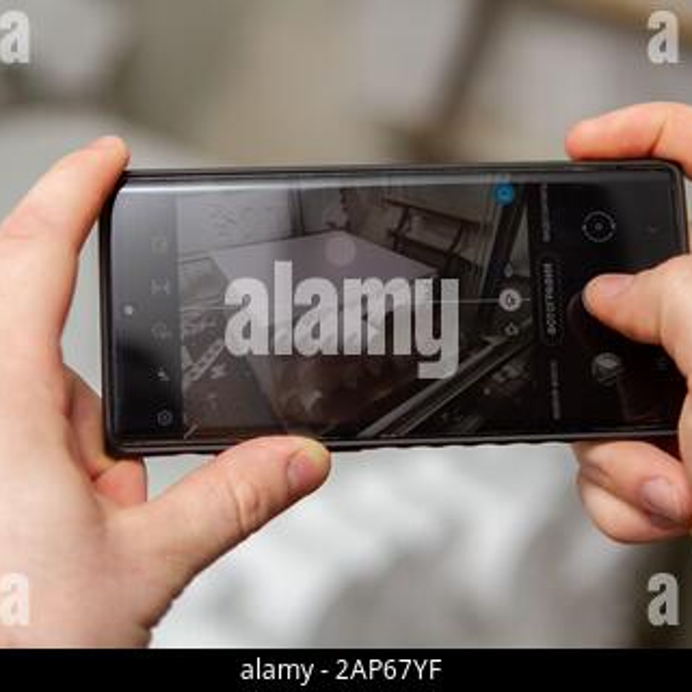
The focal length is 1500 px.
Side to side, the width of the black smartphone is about 77 millimetres.
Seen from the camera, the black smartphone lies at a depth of 424 millimetres.
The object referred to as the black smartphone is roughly 164 millimetres long.
